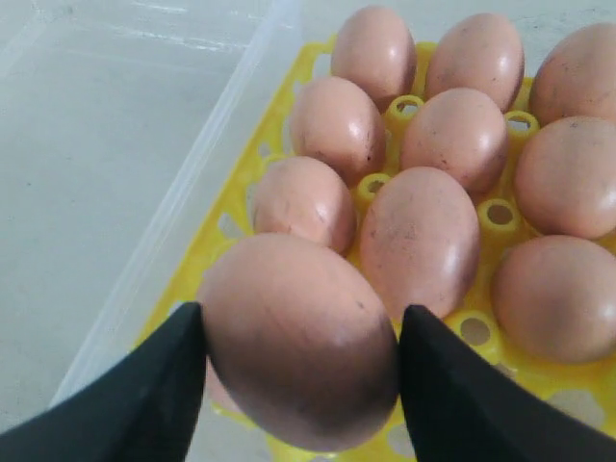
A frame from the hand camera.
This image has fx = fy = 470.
Work out how far the surface at <34, 115> is from the surface at <73, 246>. Tell me briefly.
Answer: Just about 121 mm.
What is the distance between the camera and the surface at <121, 448>? Answer in a sentence.
Answer: I'd estimate 67 mm.
Guess how far the surface at <61, 447> is from the lens. Tell me briefly.
Answer: Maybe 64 mm.
How far off is the surface at <121, 448> from the surface at <419, 316>? Tell me briefly.
Answer: Approximately 66 mm.
Depth to the surface at <555, 143>, please. Tell me briefly.
Answer: Estimated at 172 mm.
Would you say the surface at <73, 246> or the surface at <34, 115> is farther from the camera? Answer in a sentence.
Answer: That's the surface at <34, 115>.
does the camera sit more than 200 mm from the surface at <536, 315>
Reply YES or NO.
Answer: NO
